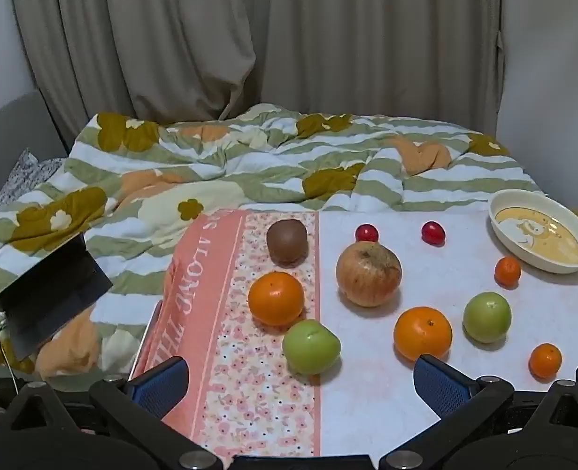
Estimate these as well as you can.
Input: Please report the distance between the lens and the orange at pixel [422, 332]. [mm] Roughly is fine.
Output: 300
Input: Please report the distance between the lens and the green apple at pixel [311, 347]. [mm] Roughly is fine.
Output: 297
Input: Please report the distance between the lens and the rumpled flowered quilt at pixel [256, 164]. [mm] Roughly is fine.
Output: 1056
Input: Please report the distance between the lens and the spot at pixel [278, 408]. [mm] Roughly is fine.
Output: 292
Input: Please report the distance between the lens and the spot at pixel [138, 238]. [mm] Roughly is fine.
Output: 836
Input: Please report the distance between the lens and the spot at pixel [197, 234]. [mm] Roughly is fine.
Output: 497
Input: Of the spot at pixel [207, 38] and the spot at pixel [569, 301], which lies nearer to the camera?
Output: spot at pixel [569, 301]
